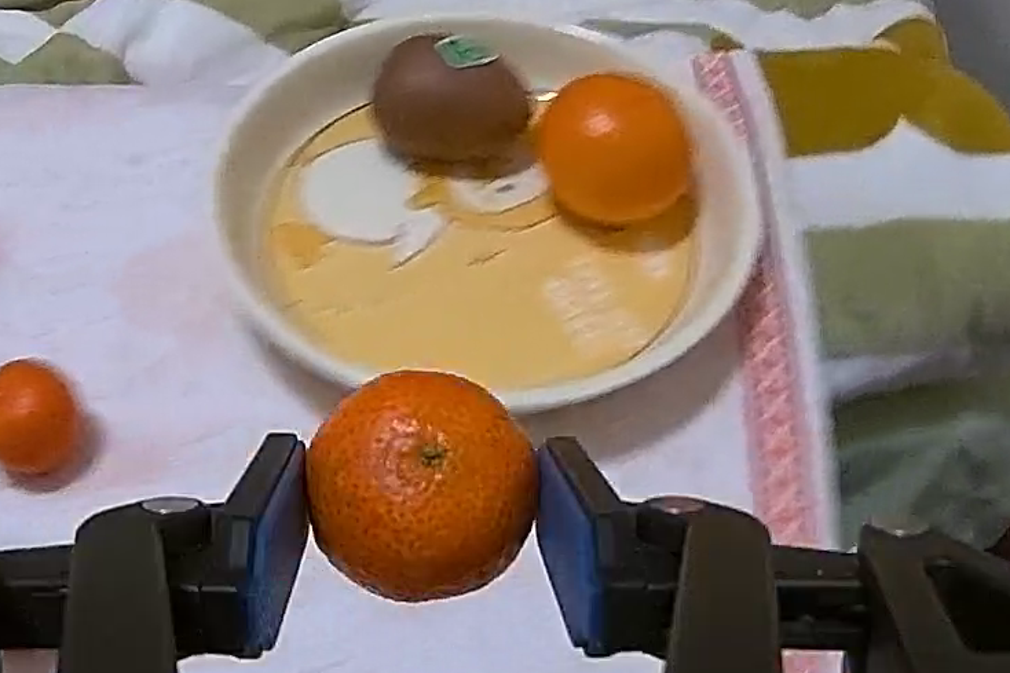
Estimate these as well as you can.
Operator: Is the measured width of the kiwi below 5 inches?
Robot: yes
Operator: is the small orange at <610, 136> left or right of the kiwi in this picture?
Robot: right
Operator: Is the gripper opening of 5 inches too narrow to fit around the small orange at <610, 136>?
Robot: no
